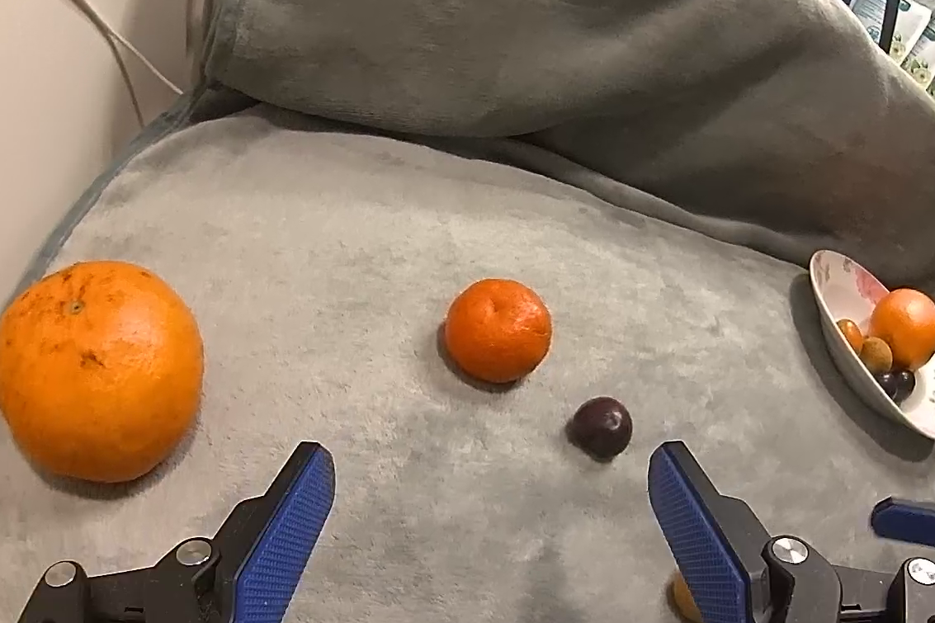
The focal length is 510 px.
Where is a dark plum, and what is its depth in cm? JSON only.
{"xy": [600, 426], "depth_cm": 18.4}
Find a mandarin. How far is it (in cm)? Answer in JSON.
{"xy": [497, 329], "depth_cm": 18.3}
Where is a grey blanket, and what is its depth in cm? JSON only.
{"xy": [354, 227], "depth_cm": 22.6}
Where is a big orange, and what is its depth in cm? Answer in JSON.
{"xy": [95, 370], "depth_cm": 9.9}
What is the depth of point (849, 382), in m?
0.274
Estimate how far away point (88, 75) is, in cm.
16.5
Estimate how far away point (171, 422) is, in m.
0.119
